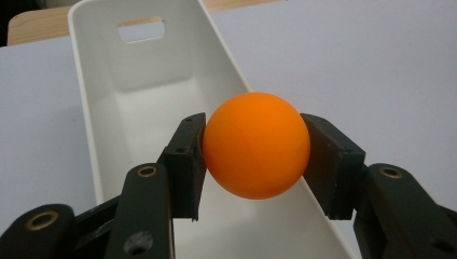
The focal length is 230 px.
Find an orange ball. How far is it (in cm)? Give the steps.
Position in the image: (255, 137)
Opposite edges: (203, 146), (309, 146)
Apparent size = 309 - 203 = 106 px
Physical size ~ 4.1 cm
Distance from the camera = focal length * physical size / apparent size = 230 * 4.1 / 106 = 8.9 cm
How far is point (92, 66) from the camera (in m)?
0.188
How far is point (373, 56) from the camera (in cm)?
32.4
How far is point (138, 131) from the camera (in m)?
0.232
